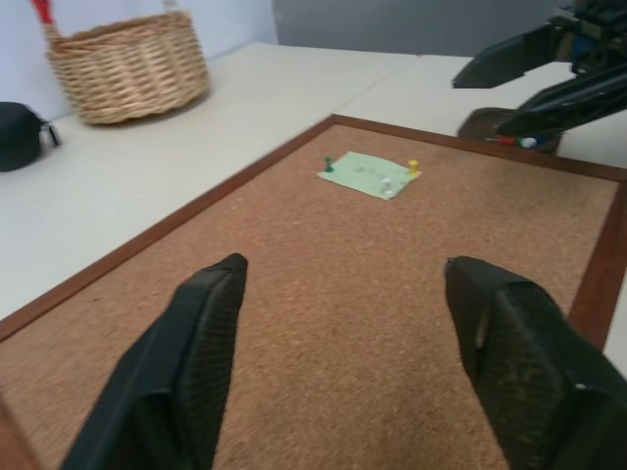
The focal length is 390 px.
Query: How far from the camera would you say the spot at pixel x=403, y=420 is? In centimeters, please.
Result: 16.6
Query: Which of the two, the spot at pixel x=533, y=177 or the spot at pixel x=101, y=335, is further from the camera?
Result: spot at pixel x=533, y=177
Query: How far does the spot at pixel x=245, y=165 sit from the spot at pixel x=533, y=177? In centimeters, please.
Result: 25.1
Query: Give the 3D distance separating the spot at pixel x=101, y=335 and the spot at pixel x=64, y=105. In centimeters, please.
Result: 43.5
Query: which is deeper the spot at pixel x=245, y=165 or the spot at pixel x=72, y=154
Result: spot at pixel x=72, y=154
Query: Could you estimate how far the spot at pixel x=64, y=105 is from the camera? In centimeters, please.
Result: 51.7
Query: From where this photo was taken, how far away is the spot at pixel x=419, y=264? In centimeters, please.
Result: 23.8
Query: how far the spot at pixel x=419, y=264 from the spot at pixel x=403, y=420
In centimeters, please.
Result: 9.9
